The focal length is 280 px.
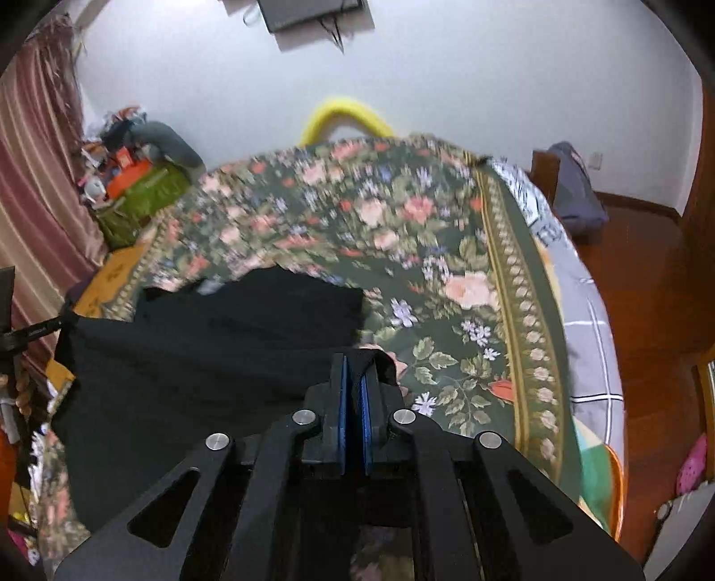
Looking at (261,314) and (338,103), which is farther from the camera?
(338,103)

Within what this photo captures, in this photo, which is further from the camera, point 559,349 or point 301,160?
point 301,160

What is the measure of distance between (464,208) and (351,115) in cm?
97.7

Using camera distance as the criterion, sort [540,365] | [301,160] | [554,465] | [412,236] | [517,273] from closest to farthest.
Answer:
[554,465] → [540,365] → [517,273] → [412,236] → [301,160]

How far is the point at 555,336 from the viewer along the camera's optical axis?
0.17m

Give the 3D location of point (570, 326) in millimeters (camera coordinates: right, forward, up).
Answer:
(223, 212, -30)

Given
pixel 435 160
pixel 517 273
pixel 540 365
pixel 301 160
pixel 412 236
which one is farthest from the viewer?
pixel 301 160

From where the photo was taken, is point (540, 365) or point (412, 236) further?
point (412, 236)

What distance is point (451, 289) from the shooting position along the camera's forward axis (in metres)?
0.25

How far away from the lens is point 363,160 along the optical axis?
0.44 meters

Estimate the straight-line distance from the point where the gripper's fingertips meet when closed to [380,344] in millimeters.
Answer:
63

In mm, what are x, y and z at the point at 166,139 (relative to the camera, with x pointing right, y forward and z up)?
(-984, 1066, 843)

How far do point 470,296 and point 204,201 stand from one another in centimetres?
54.5

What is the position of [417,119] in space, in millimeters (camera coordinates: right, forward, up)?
(296, 999, 771)

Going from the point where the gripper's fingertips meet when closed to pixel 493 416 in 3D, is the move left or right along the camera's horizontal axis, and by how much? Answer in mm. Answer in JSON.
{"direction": "right", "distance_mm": 82}

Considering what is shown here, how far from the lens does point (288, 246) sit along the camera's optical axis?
1.074ft

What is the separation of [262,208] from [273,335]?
36.6 centimetres

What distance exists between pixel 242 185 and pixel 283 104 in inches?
32.96

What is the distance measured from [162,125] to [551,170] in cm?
170.2

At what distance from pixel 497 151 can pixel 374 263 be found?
46.55 inches

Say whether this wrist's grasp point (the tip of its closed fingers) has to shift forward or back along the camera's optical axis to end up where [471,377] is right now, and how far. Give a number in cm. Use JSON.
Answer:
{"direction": "forward", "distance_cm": 2.9}

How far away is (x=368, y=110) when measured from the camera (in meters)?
1.01

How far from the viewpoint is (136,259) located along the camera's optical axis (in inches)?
24.42

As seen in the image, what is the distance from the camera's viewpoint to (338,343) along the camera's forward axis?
18.4 cm

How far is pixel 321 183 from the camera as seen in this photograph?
47.0 centimetres

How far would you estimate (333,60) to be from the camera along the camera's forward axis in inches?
33.07

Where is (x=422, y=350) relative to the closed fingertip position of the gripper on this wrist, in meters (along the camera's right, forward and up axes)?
(0.048, 0.049, 0.000)
